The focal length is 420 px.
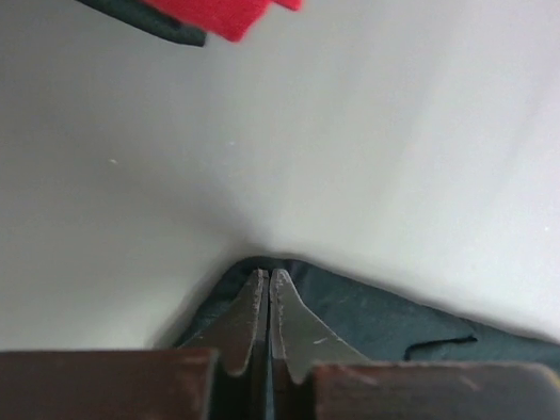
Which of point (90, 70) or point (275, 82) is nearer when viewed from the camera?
point (90, 70)

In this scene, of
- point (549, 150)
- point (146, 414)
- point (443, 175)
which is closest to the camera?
point (146, 414)

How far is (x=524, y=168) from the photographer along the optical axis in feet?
0.71

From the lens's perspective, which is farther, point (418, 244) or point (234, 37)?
point (418, 244)

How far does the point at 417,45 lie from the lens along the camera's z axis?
15.2cm

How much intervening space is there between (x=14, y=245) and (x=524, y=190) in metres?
0.23

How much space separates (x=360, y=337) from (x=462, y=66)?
12.8cm

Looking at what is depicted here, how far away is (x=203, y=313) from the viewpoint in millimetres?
152

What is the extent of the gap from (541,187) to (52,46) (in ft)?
0.79

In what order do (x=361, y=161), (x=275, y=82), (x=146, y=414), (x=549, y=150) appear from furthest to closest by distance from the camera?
(x=549, y=150) → (x=361, y=161) → (x=275, y=82) → (x=146, y=414)

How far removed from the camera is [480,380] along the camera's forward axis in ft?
0.11

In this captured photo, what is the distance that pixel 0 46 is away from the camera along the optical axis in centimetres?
9.4

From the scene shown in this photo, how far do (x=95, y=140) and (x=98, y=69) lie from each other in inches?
0.72

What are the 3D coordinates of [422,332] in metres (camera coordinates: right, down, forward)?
(0.078, 0.067, 0.227)

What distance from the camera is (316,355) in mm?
77

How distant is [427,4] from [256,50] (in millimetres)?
67

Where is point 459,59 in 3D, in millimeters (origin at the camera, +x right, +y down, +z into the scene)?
(69, -58, 165)

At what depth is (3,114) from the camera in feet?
0.33

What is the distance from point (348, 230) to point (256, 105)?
69mm

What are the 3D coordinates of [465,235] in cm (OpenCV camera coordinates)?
(9.6, 1.3, 21.7)

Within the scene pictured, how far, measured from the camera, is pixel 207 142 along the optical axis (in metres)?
0.13

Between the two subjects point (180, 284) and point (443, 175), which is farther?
point (443, 175)

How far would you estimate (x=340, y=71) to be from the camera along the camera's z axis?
0.14m
